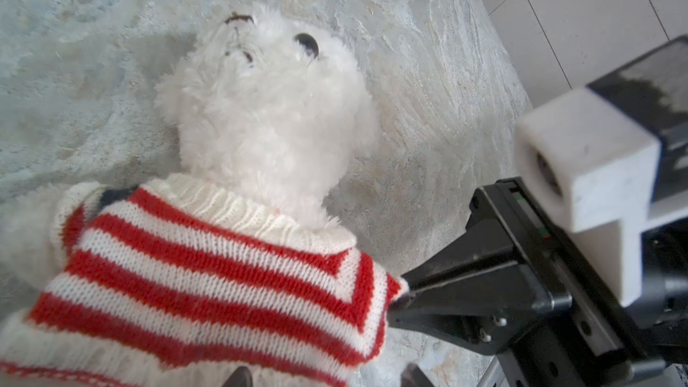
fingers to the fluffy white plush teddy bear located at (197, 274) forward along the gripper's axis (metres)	0.036
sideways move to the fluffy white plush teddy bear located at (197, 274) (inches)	left: 2.1
